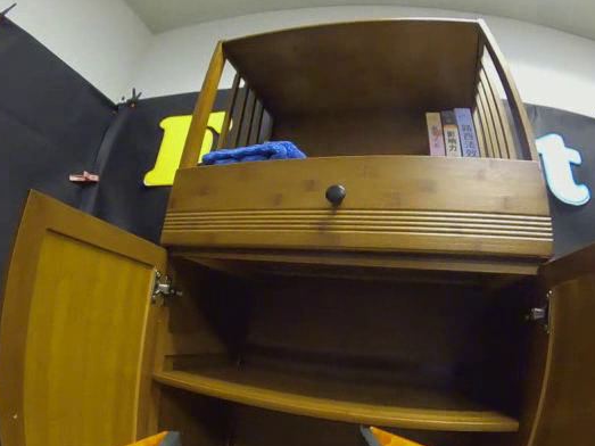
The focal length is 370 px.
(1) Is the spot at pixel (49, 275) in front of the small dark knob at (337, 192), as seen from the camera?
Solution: yes
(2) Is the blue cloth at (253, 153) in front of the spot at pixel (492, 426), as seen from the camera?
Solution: no
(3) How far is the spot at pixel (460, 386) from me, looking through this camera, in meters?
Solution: Close to 0.632 m.
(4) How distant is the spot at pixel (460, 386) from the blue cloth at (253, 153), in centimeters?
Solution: Best guess: 65.9 cm.
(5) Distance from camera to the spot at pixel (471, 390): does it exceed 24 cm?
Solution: yes
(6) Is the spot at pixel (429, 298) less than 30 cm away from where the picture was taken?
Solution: no
